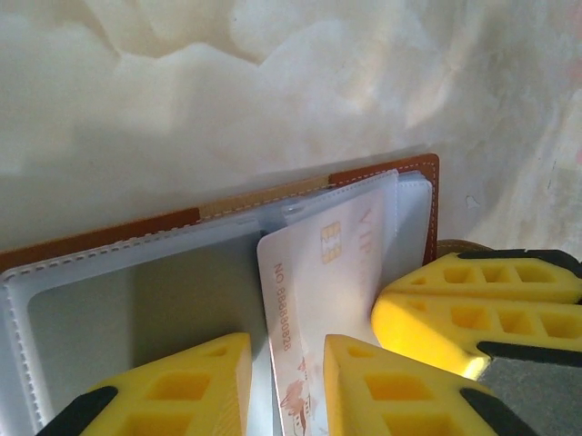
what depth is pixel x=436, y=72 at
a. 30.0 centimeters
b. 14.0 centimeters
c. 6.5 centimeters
b
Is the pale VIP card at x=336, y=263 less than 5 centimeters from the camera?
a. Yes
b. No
b
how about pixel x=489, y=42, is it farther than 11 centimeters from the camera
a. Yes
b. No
a
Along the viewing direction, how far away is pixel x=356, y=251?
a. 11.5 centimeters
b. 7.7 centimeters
a
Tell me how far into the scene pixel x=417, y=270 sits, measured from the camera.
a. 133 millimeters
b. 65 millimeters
a
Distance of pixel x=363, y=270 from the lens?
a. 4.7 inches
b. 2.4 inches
a
